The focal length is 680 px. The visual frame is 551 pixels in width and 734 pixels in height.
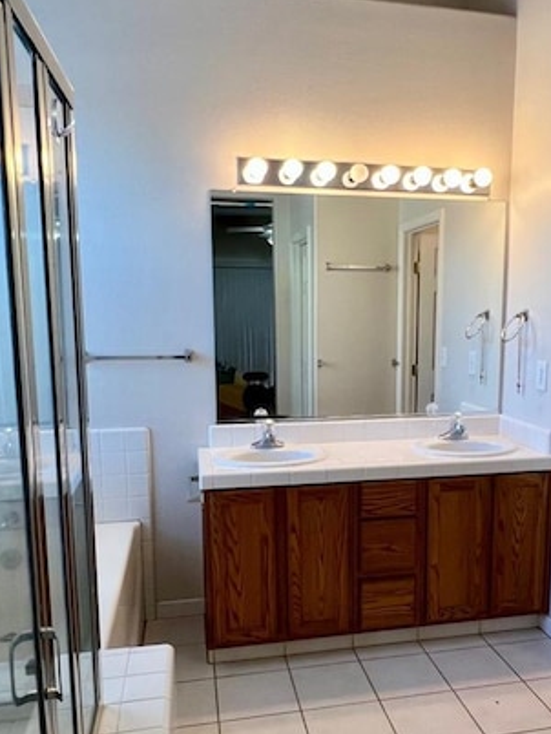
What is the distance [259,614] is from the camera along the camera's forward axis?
8.93 feet

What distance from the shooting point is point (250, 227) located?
10.2ft

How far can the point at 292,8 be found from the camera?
302 cm

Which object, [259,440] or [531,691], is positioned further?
[259,440]

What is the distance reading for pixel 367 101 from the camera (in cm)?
310

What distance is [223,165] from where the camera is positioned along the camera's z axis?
3.05 m

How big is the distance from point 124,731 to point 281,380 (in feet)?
6.62

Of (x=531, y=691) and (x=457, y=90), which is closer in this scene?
(x=531, y=691)

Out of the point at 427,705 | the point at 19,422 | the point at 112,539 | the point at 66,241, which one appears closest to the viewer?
the point at 19,422

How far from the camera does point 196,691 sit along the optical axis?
2.56 m

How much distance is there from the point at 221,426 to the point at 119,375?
496 mm

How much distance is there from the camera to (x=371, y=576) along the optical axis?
2.78 meters

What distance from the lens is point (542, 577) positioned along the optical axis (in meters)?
2.86

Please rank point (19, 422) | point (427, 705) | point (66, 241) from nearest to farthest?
point (19, 422) → point (66, 241) → point (427, 705)

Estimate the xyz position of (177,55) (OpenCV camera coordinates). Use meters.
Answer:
(-0.39, -1.27, 2.98)

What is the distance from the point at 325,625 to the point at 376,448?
32.2 inches

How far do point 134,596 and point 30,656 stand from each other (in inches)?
71.7

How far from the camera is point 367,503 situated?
2.74 metres

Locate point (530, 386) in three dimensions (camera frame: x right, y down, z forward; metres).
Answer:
(1.16, 0.09, 2.99)

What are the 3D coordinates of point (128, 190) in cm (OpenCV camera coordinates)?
(-60, -72, 300)

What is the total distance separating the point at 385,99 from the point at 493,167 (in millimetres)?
585

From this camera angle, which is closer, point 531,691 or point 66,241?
point 66,241

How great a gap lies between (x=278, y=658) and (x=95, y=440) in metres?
1.21
